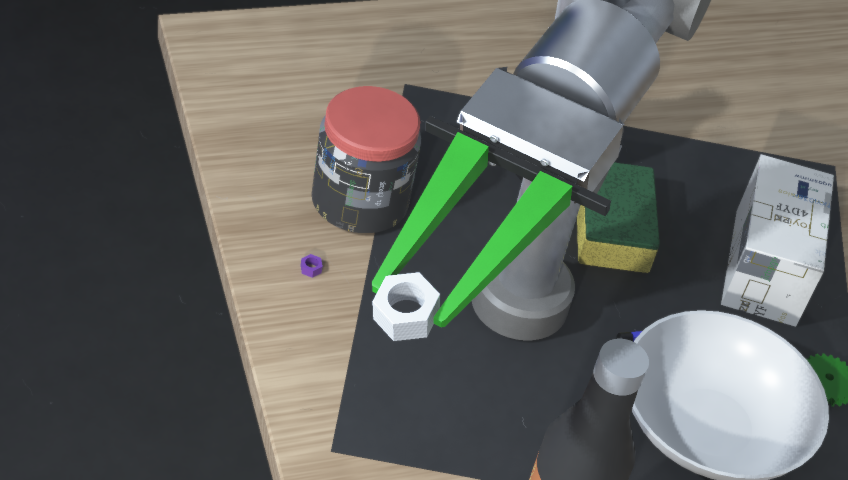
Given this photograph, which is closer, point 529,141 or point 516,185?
point 529,141

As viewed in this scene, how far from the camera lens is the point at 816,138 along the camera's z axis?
4.689 ft

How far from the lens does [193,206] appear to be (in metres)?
2.49

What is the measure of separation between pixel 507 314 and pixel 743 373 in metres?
0.19

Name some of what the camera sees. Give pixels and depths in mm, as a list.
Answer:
- nut (406,322): 815 mm
- bowl (728,397): 1192 mm

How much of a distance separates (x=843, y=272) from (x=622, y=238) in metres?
0.21

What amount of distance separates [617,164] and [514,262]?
190mm

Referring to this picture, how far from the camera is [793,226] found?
1.24 metres

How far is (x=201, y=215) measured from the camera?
248.2cm

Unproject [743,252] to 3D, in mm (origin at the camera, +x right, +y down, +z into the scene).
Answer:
(257, 10, 1220)

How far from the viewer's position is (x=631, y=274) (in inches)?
50.15

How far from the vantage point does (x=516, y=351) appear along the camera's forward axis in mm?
1198

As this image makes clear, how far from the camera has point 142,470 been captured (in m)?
2.13

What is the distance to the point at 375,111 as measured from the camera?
121.8cm

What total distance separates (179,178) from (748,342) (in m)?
1.50

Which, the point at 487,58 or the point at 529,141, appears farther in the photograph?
the point at 487,58

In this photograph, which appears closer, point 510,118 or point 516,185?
point 510,118

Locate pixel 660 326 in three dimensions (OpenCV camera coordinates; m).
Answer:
(0.184, 0.067, 1.184)
